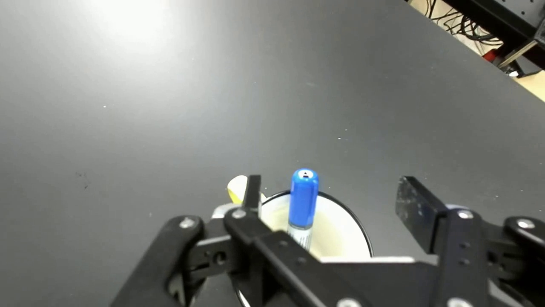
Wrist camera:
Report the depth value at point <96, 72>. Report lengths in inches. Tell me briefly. The distance between the lens and point <96, 72> is 13 inches.
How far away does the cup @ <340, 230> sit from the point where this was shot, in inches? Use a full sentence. The camera sees the cup @ <340, 230> at a depth of 9 inches.
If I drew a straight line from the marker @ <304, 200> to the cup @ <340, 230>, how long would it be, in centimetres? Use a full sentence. Measured point to point, the marker @ <304, 200> and the cup @ <340, 230> are 5 centimetres apart.
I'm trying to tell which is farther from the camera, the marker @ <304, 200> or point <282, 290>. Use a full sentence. Between point <282, 290> and the marker @ <304, 200>, the one that lies farther from the camera is the marker @ <304, 200>.
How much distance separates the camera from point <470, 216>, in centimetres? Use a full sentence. In this image, the depth of point <470, 216> is roughly 12 centimetres.
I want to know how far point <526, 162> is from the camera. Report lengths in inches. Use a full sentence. From the viewpoint of this photo, point <526, 162> is 14 inches away.
